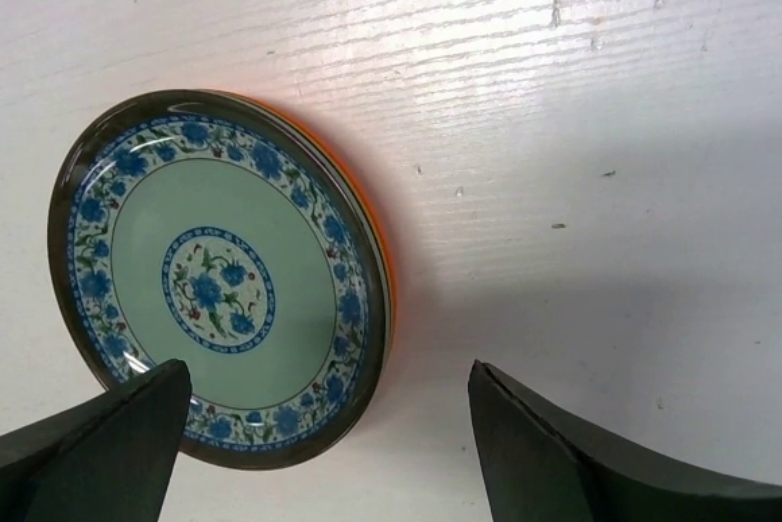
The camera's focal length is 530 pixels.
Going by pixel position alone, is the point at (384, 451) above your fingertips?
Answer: no
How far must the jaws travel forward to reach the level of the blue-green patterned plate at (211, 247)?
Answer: roughly 70 millimetres
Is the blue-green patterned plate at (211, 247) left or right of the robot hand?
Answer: left
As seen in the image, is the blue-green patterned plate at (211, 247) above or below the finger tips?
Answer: above
